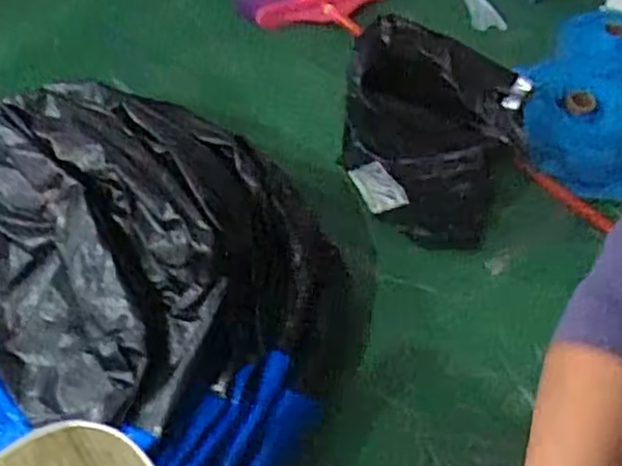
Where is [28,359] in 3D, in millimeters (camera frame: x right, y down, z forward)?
(-347, 156, 898)

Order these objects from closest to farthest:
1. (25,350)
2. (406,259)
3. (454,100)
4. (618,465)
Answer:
(618,465) < (25,350) < (454,100) < (406,259)

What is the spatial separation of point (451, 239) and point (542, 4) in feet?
3.051

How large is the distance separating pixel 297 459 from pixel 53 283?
14.51 inches

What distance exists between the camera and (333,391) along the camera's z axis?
0.943 metres

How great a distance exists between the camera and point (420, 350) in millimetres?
1003

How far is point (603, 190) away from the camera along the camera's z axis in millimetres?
1256

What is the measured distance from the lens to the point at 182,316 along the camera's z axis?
0.838 metres

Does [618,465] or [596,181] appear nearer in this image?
[618,465]

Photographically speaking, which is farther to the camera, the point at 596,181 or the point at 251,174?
the point at 596,181

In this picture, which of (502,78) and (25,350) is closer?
(25,350)

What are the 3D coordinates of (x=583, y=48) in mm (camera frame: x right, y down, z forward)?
(538, -366, 1414)

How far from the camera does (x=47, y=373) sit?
87.7cm

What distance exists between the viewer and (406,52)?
0.939m

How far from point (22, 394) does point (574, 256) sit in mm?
908

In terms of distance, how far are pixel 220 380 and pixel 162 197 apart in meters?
0.227

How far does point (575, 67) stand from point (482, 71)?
1.443 feet

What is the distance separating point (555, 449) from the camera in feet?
1.215

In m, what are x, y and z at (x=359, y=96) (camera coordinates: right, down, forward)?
(0.062, -0.176, 0.932)

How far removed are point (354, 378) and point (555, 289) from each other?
480 millimetres

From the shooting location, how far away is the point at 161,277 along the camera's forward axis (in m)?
0.870

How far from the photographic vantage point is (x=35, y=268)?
0.921 m

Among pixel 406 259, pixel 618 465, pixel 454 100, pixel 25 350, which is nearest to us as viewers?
pixel 618 465
